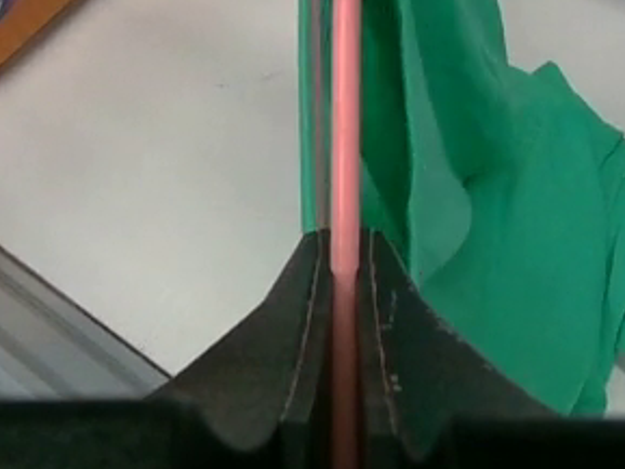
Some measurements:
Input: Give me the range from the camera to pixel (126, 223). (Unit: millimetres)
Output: 632 mm
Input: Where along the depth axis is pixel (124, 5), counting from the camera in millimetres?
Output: 737 mm
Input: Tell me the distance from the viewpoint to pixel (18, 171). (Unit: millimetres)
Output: 667 mm
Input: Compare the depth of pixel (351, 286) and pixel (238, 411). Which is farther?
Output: Pixel (351, 286)
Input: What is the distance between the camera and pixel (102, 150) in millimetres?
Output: 666 mm
